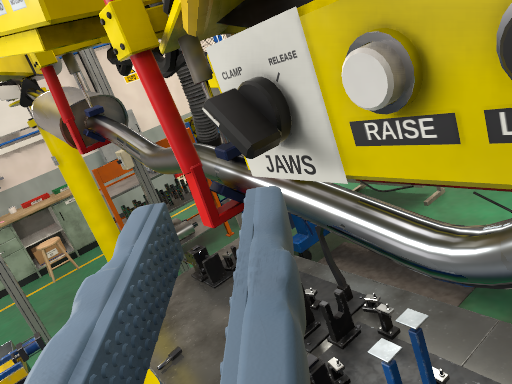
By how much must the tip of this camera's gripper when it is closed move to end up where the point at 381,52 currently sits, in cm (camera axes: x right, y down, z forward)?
(4.6, -5.8, 1.0)

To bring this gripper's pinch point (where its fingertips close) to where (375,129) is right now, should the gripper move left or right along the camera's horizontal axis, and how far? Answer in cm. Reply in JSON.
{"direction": "right", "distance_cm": 5.3}

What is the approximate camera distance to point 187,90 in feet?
7.959

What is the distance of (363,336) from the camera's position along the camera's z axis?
137.4cm

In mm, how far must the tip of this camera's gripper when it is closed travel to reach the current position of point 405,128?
75

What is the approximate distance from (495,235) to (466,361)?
3.489ft

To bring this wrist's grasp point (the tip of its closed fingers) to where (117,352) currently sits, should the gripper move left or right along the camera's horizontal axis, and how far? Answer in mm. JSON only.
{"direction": "left", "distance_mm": 29}

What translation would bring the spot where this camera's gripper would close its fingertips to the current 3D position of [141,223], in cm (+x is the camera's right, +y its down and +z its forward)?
(-3.3, 0.1, -1.1)

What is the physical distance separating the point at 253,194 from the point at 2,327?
521.1cm

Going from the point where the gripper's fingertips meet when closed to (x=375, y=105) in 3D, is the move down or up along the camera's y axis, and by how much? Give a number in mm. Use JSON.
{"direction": "up", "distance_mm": 41}

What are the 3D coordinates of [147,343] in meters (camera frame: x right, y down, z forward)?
(-0.028, 0.039, 0.106)

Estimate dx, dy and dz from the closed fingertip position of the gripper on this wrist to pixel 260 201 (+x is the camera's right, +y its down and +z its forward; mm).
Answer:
(3, -5, -14)

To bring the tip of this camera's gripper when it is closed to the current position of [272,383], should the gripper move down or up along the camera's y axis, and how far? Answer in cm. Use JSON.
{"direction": "down", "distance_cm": 2.4}

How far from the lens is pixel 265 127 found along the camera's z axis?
0.213 m

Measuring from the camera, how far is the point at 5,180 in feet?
18.636

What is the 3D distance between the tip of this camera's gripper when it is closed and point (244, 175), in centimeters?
39.7

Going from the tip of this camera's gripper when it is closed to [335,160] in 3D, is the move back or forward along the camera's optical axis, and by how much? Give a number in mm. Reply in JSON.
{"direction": "forward", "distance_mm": 70}

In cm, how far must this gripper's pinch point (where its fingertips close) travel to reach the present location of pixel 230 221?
484.2

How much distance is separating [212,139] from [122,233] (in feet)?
8.165

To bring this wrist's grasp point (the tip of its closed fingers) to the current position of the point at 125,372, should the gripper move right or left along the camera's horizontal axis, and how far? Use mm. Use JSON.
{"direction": "left", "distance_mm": 28}
